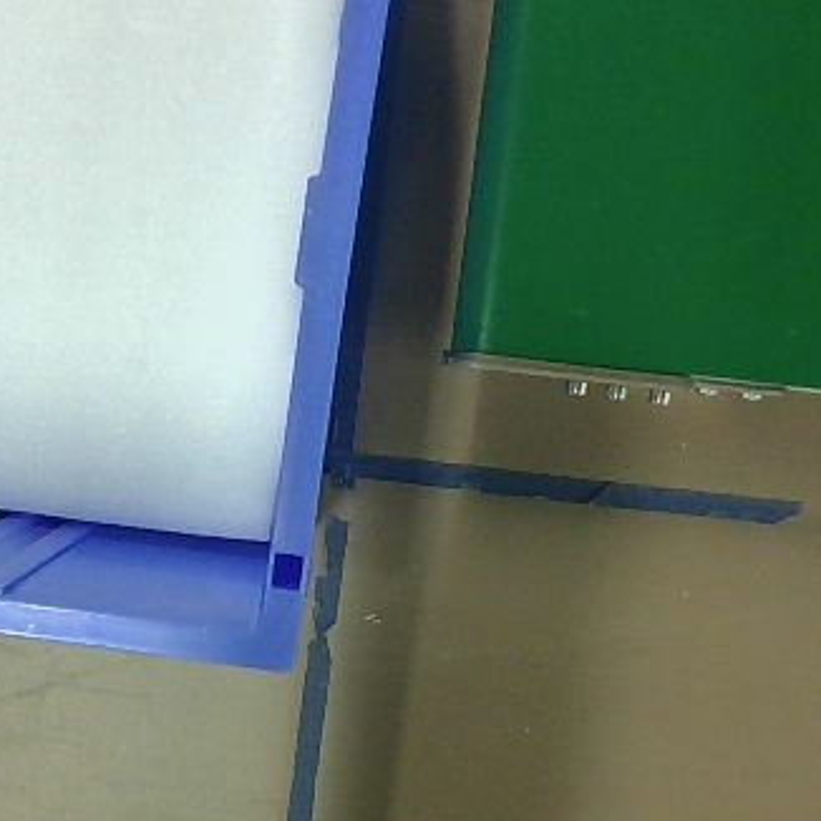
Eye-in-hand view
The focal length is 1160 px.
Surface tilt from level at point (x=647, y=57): 1°
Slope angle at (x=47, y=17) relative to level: 1°
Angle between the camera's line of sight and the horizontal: 86°
